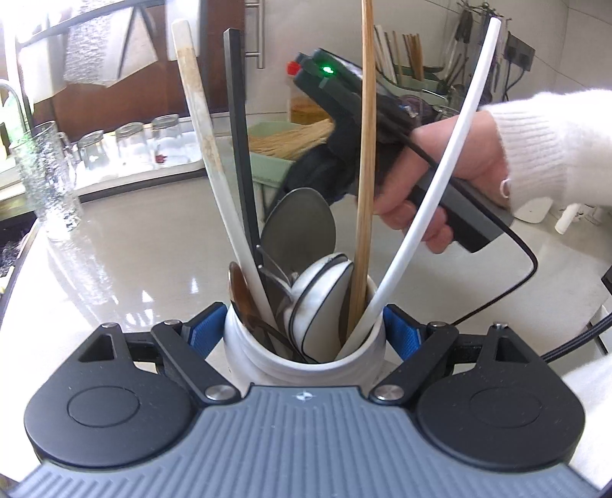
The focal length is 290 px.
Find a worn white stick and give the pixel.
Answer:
(206,126)

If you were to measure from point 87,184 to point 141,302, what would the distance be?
10.90 inches

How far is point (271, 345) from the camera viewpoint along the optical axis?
11.9 cm

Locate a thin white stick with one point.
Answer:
[444, 168]

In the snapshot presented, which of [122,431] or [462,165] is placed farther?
[462,165]

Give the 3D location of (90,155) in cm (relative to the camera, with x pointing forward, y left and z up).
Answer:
(37.7, 36.7, 14.8)

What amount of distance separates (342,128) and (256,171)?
0.239 m

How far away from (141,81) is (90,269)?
303 millimetres

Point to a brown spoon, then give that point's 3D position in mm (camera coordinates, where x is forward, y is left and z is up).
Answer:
(240, 295), at (115, 27, -21)

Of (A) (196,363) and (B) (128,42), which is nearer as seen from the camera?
(A) (196,363)

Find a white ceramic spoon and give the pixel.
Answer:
(325, 302)

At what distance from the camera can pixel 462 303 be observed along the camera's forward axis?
0.284 m

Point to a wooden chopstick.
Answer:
(365,153)

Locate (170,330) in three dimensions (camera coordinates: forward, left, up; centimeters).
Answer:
(8.8, 4.6, -2.9)

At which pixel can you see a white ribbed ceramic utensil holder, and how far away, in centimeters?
(244, 344), 10.7 centimeters

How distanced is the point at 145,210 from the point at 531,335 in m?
0.525

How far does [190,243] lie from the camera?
0.323m

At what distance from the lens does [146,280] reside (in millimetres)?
277

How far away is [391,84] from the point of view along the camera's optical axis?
461mm

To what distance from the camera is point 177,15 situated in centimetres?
25.8

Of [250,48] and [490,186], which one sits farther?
[250,48]

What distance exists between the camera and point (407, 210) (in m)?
0.178

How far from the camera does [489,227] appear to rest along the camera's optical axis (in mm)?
164
